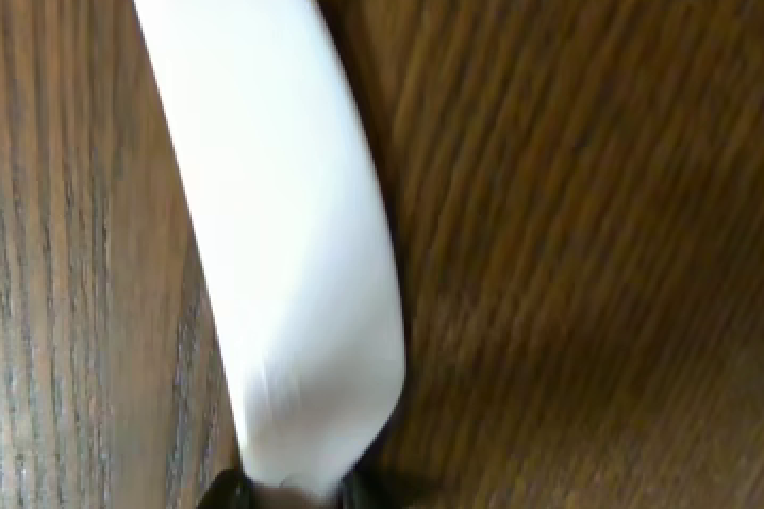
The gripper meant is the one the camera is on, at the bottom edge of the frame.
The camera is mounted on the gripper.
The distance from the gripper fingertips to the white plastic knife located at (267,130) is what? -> About 5.2 centimeters from the white plastic knife located at (267,130).
